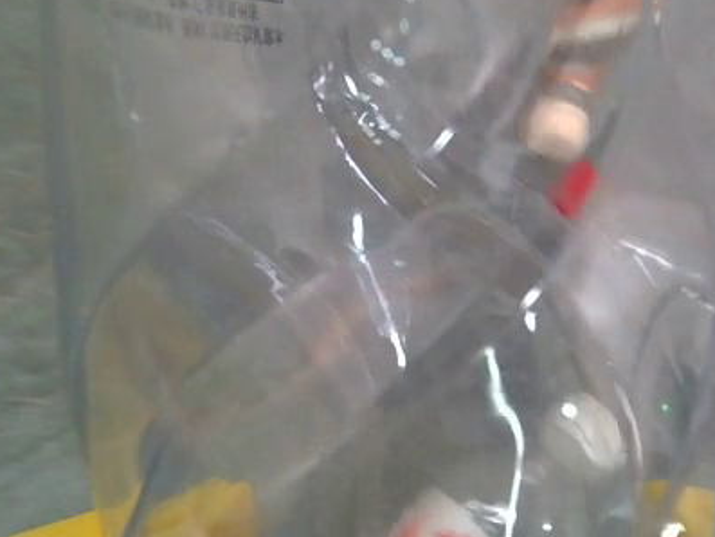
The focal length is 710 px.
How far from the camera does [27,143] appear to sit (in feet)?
1.21

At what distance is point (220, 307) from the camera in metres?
0.34

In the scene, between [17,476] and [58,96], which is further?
[58,96]

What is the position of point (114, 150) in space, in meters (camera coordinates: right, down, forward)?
(-0.123, -0.060, 0.373)

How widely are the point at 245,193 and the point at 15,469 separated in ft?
0.53

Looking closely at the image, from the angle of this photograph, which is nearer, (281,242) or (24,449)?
(24,449)

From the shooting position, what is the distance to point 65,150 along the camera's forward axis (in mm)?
369

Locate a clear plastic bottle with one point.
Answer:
[406,267]

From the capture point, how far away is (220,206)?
36.6 centimetres

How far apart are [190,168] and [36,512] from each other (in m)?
0.17

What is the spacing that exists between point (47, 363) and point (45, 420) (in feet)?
0.08

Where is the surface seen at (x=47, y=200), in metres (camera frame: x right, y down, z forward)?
(-0.149, -0.033, 0.357)

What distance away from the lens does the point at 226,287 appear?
34.9 centimetres

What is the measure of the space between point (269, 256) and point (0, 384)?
128 mm

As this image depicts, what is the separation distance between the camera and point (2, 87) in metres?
0.38

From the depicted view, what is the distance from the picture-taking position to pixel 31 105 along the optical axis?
37.8cm

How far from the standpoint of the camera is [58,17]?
15.83 inches
